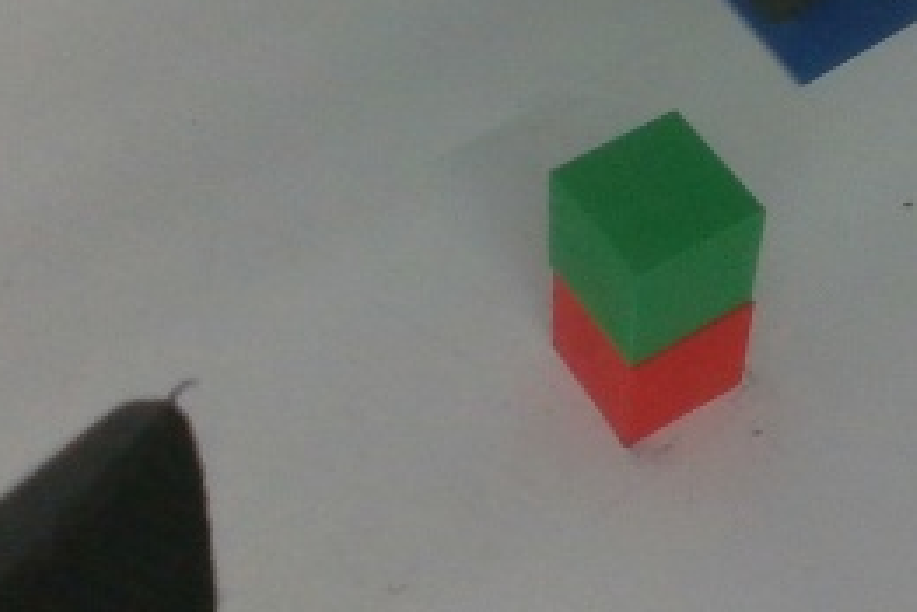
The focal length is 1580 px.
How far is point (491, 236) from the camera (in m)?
0.604
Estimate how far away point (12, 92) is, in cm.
65.2
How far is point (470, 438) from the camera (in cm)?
54.7
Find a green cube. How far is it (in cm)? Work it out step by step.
Position in the image: (652, 211)
Edge pixels: (602, 145), (708, 322)
Apparent size = √((708 - 602)² + (322 - 145)²) = 206 px
Physical size ≈ 6.7 cm
Distance from the camera = focal length × physical size / apparent size = 1580 × 6.7 / 206 = 51.4 cm
